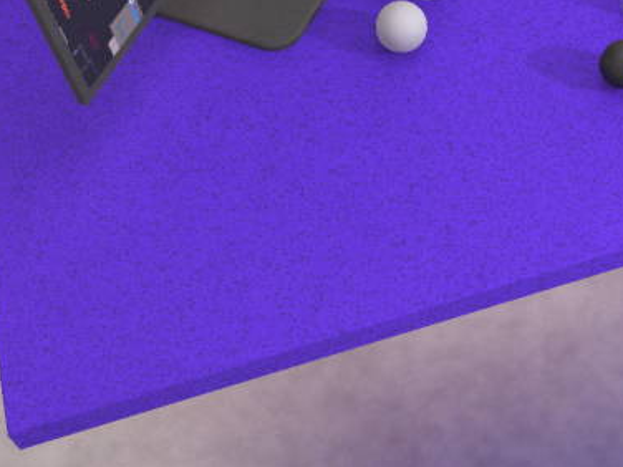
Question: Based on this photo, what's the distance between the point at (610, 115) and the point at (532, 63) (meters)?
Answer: 0.084

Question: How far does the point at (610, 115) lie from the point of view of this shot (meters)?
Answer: 1.068

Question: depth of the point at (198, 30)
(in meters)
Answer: 1.188

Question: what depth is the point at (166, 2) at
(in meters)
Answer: 1.197

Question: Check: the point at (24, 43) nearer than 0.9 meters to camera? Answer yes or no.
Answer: No.

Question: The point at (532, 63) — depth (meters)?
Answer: 1.109

